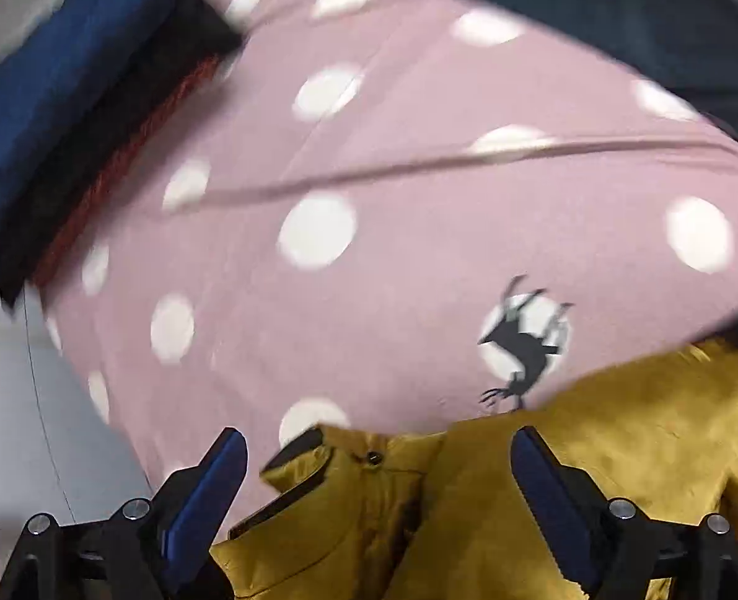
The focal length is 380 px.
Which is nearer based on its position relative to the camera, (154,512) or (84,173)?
(154,512)

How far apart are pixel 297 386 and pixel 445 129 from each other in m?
0.267

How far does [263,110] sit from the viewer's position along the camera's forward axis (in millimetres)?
391

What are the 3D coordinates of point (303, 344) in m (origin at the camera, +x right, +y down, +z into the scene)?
(-0.056, 0.038, 0.323)

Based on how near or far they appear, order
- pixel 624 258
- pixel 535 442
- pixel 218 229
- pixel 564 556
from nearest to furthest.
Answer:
pixel 564 556, pixel 535 442, pixel 624 258, pixel 218 229

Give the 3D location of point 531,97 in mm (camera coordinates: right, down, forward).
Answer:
(153, -197, 302)

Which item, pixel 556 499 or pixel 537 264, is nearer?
pixel 556 499

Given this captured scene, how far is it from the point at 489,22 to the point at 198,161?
378 millimetres

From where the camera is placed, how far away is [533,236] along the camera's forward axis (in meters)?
0.282

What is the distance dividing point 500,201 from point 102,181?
1.728 ft

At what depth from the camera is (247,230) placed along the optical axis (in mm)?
364

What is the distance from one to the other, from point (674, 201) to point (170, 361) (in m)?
0.522

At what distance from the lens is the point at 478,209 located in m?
0.299

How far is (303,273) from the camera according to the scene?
1.100ft

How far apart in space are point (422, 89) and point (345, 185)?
0.128 meters

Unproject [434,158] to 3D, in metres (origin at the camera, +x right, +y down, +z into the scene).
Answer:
(0.057, -0.126, 0.318)

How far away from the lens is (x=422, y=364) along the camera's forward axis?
0.952ft

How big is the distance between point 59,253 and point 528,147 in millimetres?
660

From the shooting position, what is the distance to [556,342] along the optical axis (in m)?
0.261

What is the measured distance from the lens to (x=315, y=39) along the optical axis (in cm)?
39.5

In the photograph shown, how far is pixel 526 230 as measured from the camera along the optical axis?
0.284 metres

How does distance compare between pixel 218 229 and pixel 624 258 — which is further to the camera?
pixel 218 229

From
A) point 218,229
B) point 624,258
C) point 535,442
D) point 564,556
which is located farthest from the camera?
point 218,229
